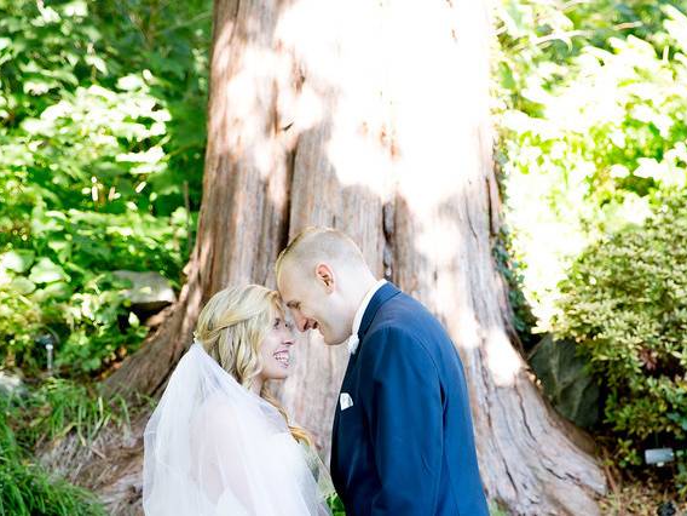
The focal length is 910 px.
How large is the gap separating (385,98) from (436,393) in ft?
10.5

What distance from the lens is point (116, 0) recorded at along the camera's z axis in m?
10.2

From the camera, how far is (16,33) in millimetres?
9594

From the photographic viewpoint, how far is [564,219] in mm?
7496

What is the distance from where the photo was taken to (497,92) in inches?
277

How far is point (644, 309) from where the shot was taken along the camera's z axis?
598 centimetres

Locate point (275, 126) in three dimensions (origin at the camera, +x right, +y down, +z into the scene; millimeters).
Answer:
(-440, -845, 5871)

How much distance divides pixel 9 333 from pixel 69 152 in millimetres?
1841

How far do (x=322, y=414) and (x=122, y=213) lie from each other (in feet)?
12.9

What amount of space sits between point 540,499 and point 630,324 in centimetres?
129

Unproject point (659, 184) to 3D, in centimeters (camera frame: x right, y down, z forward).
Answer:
(258, -60, 743)

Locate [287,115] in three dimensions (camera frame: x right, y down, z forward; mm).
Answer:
(-357, -903, 5793)

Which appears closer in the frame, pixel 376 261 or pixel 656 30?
pixel 376 261

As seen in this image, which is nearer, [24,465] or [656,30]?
[24,465]

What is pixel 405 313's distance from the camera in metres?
3.08

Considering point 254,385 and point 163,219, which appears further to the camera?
point 163,219

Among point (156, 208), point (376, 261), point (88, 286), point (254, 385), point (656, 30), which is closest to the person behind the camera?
point (254, 385)

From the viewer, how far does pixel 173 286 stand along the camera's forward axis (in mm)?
7941

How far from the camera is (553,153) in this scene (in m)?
7.72

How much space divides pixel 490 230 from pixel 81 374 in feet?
11.4

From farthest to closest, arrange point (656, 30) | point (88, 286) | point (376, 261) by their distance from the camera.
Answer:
point (656, 30) > point (88, 286) > point (376, 261)

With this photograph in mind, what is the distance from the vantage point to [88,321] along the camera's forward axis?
7594mm

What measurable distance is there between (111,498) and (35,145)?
4137 millimetres
